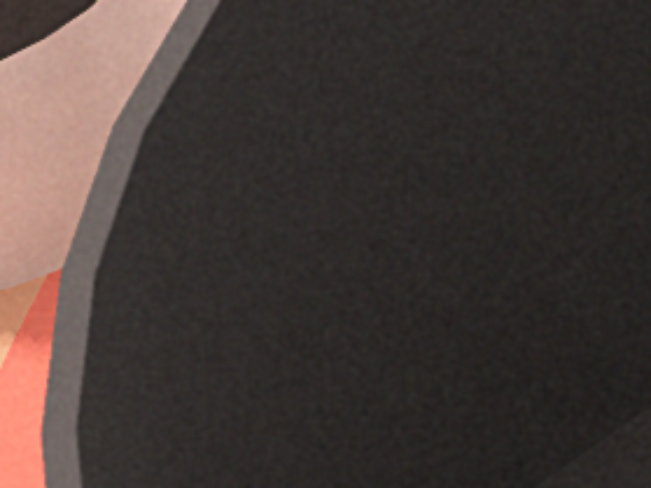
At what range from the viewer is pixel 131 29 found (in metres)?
0.438

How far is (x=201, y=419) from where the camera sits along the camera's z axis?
13.22 inches

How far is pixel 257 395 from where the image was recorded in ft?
1.149

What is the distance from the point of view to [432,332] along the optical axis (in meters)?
0.383

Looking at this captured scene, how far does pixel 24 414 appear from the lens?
0.440 meters
